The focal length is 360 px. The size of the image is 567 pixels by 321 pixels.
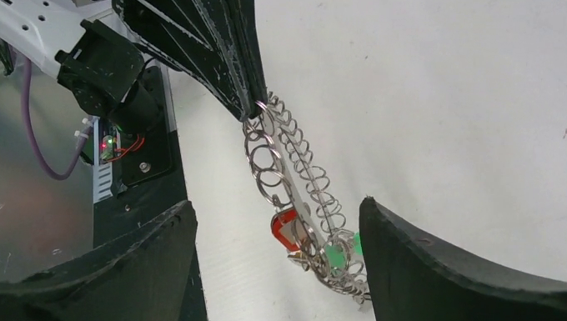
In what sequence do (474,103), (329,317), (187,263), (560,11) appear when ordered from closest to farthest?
(187,263) → (329,317) → (474,103) → (560,11)

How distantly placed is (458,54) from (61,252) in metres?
0.544

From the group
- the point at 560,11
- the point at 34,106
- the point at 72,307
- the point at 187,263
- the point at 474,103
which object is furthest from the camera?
the point at 34,106

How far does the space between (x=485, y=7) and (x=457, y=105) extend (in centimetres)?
16.4

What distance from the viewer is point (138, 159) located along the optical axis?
0.469 m

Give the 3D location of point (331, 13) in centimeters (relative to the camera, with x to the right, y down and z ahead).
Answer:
(7.0, -21.5, 53.0)

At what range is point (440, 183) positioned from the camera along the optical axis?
37.1 cm

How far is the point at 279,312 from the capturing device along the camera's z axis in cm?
34.4

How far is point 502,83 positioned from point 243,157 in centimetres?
31.2

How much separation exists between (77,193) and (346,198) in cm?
35.2

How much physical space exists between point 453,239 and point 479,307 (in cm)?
31.3

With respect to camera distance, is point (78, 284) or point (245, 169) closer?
point (78, 284)

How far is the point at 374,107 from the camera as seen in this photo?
0.434m

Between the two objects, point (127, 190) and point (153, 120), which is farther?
point (153, 120)

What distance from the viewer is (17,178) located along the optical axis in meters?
0.509

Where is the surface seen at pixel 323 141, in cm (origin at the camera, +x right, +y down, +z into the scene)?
(4.7, -2.3, 42.7)

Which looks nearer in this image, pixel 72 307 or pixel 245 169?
pixel 72 307

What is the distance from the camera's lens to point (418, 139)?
0.400 metres

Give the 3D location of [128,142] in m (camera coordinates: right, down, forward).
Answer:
(-0.210, -0.025, 0.486)

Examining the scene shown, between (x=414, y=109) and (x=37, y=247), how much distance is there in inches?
19.33

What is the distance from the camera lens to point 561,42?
41.9cm

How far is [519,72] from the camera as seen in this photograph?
16.26 inches

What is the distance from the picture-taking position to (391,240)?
0.349 feet
